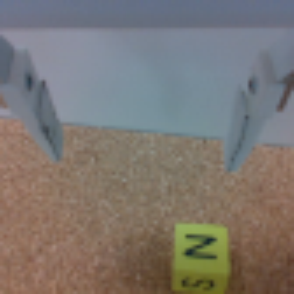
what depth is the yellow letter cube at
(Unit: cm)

Roughly 23.7 cm from the viewpoint.

